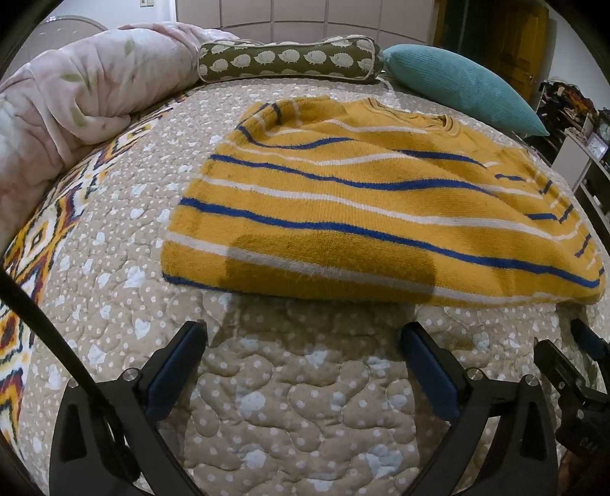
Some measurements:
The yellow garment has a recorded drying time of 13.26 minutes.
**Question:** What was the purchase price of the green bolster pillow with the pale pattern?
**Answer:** The purchase price of the bolster pillow cannot be determined from the photo.

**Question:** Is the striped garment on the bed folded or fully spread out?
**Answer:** The striped garment is folded.

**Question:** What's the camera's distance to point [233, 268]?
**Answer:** 9.9 centimetres.

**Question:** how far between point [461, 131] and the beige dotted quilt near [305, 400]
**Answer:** 36.9 centimetres.

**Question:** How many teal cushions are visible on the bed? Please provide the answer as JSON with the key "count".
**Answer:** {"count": 1}

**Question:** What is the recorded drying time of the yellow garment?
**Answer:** The recorded drying time of the yellow garment is 13.26 minutes.

